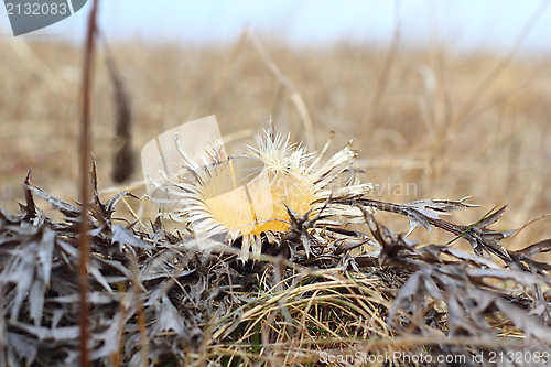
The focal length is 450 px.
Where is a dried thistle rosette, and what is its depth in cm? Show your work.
Position in the image: (261, 190)
Edges: (173, 201), (369, 185)
Size in the image = √((369 − 173)² + (201 − 185)²) = 197 px
Physical size ≈ 8.5 cm
Depth = focal length × physical size / size in the image = 450 × 8.5 / 197 = 19.4 cm
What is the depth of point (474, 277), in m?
0.154
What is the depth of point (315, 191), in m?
0.196
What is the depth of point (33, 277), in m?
0.145
